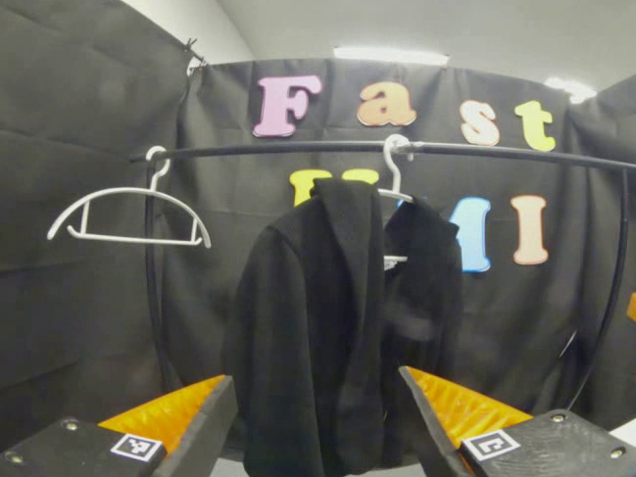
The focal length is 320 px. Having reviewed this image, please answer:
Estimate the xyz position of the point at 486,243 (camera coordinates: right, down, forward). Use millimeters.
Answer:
(664, 30, 1108)

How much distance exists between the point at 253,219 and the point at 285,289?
88.1 cm

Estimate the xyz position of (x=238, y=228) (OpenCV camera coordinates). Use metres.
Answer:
(-0.307, -0.041, 1.183)

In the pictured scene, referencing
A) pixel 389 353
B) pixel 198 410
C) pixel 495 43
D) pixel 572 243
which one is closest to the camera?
pixel 198 410

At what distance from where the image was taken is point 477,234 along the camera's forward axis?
110.7 cm

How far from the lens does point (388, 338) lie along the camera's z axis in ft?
1.53

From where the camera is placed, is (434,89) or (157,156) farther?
(434,89)

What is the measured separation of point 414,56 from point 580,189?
8.289 feet

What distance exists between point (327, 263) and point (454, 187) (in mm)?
963

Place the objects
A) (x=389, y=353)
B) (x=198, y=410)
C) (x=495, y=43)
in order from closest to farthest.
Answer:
(x=198, y=410)
(x=389, y=353)
(x=495, y=43)

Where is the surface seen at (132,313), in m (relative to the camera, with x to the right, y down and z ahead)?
(-0.677, 0.326, 0.978)

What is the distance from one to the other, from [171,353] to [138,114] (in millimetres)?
1141

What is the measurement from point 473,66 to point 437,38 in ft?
2.03

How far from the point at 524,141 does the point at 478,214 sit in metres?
0.47

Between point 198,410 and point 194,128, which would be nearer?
point 198,410

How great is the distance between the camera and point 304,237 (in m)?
0.36

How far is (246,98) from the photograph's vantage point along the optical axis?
1.29 metres

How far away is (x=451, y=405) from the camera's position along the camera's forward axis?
0.11 metres

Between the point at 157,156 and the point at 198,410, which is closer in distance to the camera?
the point at 198,410

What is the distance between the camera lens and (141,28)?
35.97 inches

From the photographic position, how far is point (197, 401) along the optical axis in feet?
0.41

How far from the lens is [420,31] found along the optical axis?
231.5 cm

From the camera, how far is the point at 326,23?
2.41 metres
